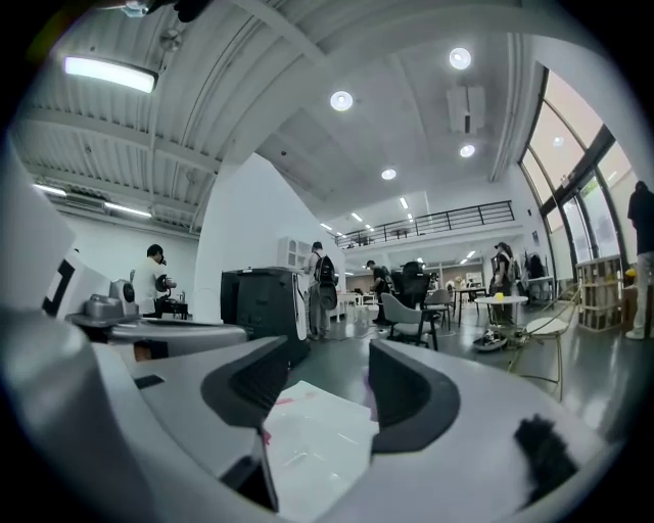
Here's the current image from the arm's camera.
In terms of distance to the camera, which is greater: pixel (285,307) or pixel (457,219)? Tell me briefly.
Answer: Pixel (457,219), by depth.
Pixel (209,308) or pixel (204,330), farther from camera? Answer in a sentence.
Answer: Pixel (209,308) is further.
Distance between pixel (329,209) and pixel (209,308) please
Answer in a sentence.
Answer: I'd say 735 cm.
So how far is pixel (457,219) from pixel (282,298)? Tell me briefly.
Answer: Around 634 cm.
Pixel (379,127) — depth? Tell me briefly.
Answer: About 381 cm from the camera.
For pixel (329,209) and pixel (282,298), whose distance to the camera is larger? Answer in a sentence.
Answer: The more distant is pixel (329,209).
